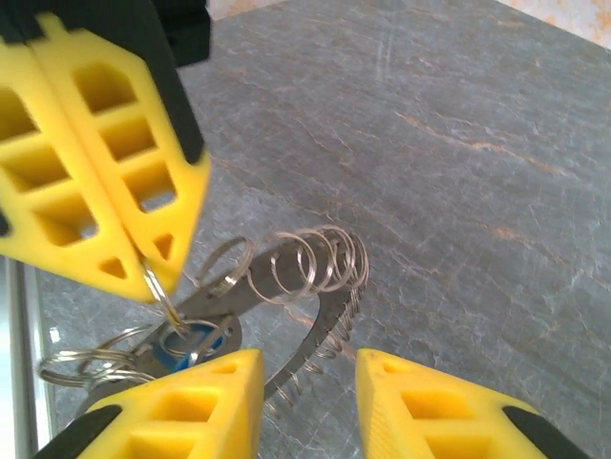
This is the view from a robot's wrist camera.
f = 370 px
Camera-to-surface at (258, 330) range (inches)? 10.8 inches.
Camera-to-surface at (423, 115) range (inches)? 16.5 inches.
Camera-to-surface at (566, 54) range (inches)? 19.0 inches.
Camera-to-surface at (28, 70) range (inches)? 2.9 inches.
